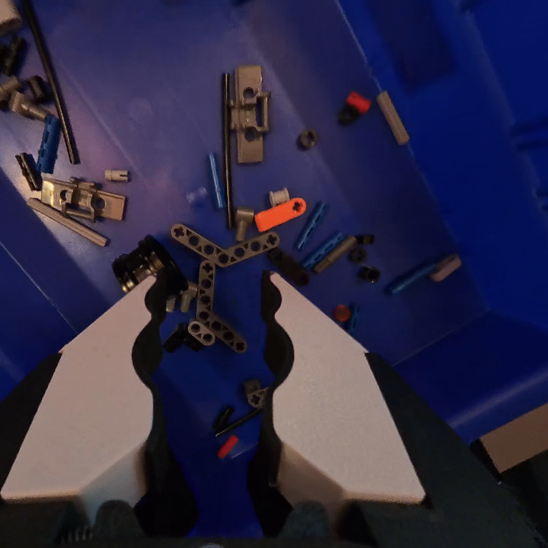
### What's the distance from my viewpoint to the surface at (447, 306)?
20.4cm.

### In the actual world, the surface at (447, 306) is how far from the surface at (52, 465)?
19.4cm.

### I want to know how far the surface at (124, 337) is from the surface at (284, 360).
4.3cm.

### is the surface at (284, 360) nearer to camera compared to the surface at (164, 221)
Yes.

### Who is nearer to the camera, the surface at (52, 465) or the surface at (124, 337)?
The surface at (52, 465).

### From where this photo was taken, how far away is the surface at (4, 516)?
4.8cm.

